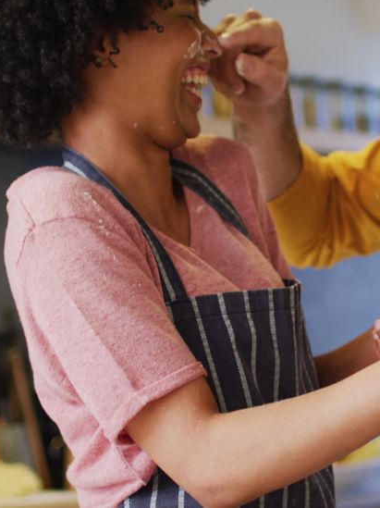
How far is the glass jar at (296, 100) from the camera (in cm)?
337.7
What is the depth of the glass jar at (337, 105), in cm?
346.5
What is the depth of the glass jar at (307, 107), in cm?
338.1
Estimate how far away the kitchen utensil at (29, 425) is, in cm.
266.8
